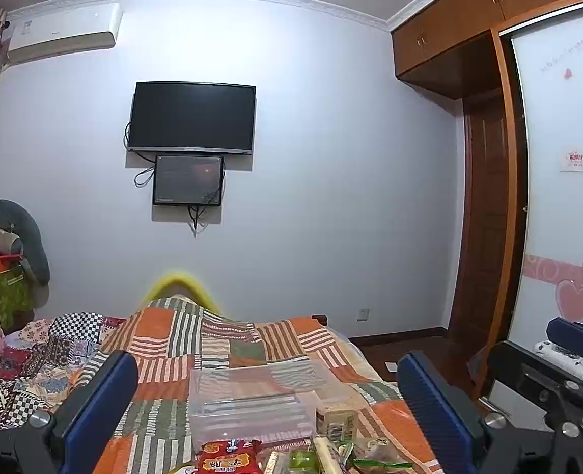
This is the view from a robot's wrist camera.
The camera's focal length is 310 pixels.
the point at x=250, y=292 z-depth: 189 centimetres
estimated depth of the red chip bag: 32 centimetres
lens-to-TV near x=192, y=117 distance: 164 centimetres
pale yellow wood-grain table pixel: No pale yellow wood-grain table in view
